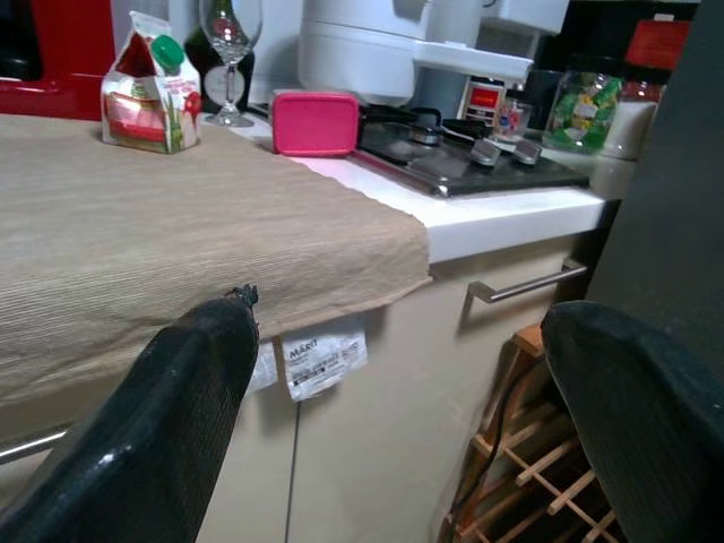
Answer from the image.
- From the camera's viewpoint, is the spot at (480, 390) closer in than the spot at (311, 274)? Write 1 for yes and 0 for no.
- 0
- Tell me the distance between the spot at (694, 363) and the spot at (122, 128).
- 47.1 cm
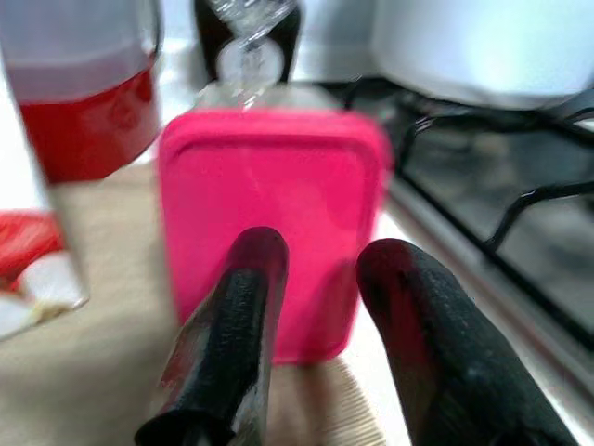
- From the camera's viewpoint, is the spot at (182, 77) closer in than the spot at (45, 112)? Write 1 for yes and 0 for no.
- 0
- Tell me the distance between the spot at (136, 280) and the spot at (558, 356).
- 17.6 cm
